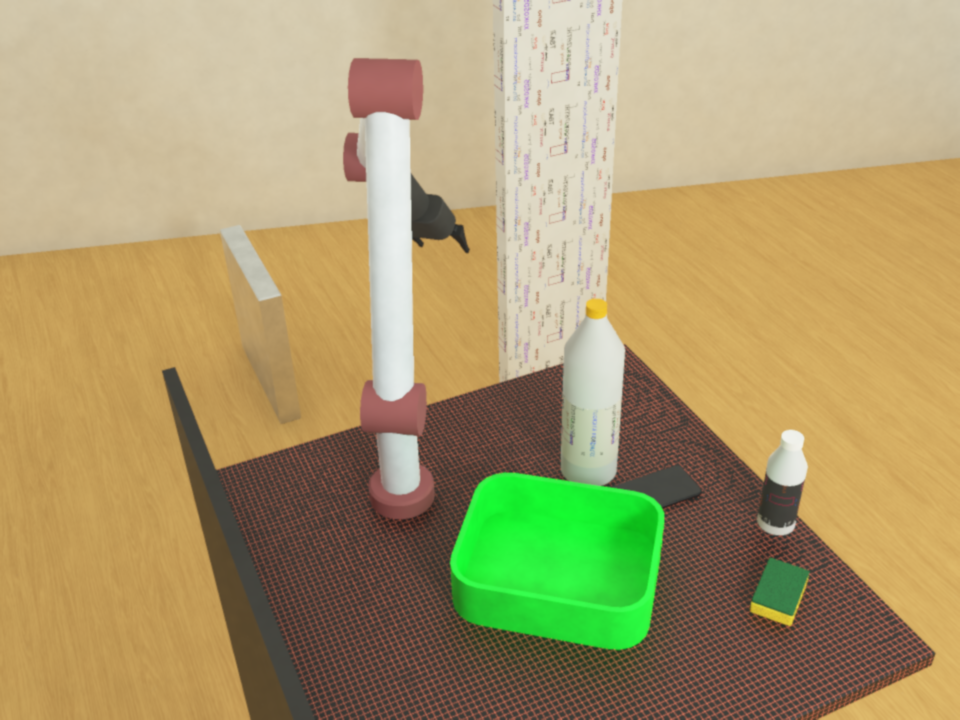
Operator: What's the depth to the sponge @ (779,591)?
(A) 144 cm (B) 73 cm
Robot: A
Operator: Is the point at (365,238) more than 850 cm from where the picture was taken?
(A) Yes (B) No
Robot: B
Operator: Can you tell me whether the bottle @ (783,485) or the point at (592,117) is closer to the camera?
(A) the bottle @ (783,485) (B) the point at (592,117)
Robot: A
Operator: What is the Euclidean distance between the bin @ (558,560) and the bottle @ (783,485)?
(A) 34 cm (B) 57 cm
Robot: A
Operator: dist the point at (685,54) to the point at (592,117)?
(A) 240 cm (B) 149 cm
Robot: B
Operator: Length of the straight line joining the point at (575,610) and the sponge @ (779,591)?
(A) 29 cm (B) 16 cm (C) 52 cm
Robot: A
Operator: How far is the point at (551,409) beyond the bin @ (558,560) as seen from the camera?
(A) 28 cm (B) 19 cm
Robot: A
Operator: Would you say the point at (575,610) or the point at (685,54) is farther from the camera?
(A) the point at (575,610) (B) the point at (685,54)
Robot: B
